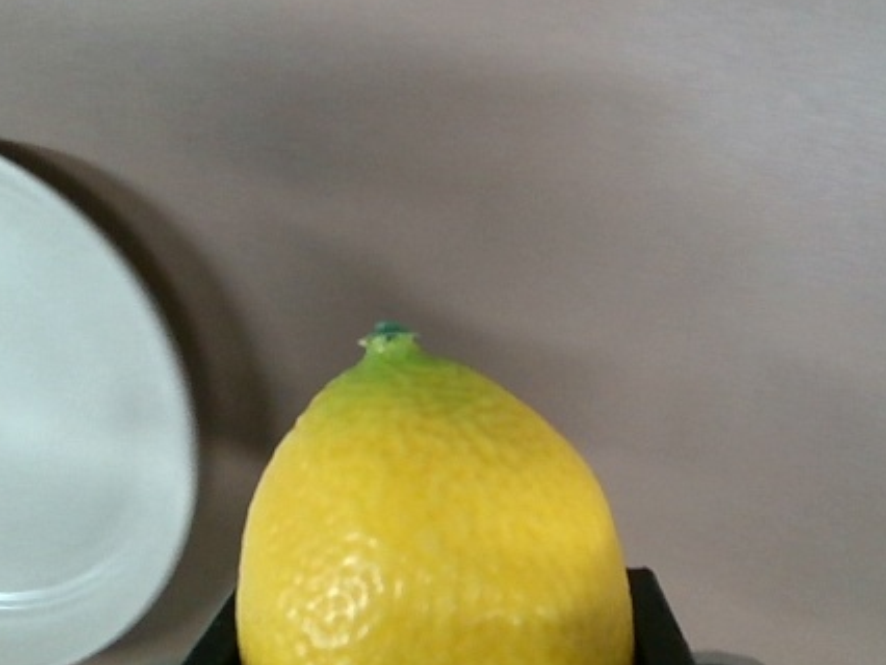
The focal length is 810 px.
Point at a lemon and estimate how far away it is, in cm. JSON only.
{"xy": [437, 620], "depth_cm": 11.1}
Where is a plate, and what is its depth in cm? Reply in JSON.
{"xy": [15, 449], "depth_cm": 27.8}
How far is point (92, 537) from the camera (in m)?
0.280
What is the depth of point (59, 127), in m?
0.258
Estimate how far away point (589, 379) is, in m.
0.257
